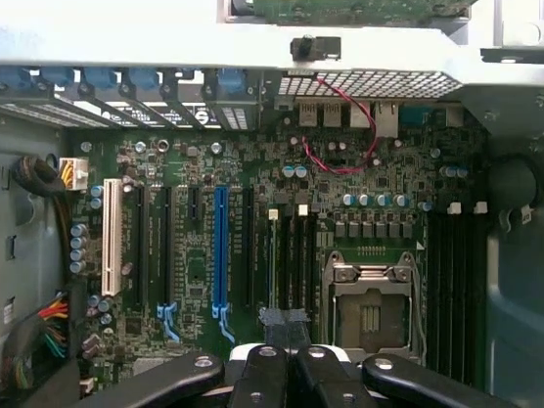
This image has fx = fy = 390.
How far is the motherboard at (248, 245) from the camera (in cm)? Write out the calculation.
Physical size: about 27.3 cm
Opposite edges: (73, 261), (427, 230)
Apparent size = sqrt((427 - 73)^2 + (261 - 230)^2) = 355 px
Depth = focal length * physical size / apparent size = 390 * 27.3 / 355 = 30.0 cm
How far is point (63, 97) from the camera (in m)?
0.193
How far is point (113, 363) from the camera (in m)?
0.296
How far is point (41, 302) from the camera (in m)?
0.270
